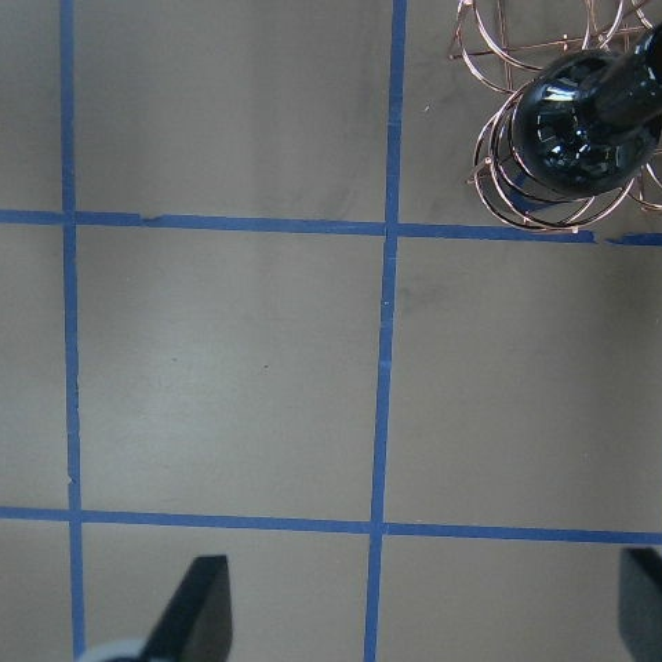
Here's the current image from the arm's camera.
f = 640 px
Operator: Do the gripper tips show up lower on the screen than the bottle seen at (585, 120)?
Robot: yes
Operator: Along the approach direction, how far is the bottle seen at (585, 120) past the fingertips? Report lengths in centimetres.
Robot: 14.5 centimetres
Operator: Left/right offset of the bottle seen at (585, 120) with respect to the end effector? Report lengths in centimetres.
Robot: 8.5 centimetres right
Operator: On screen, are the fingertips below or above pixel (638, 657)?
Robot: above
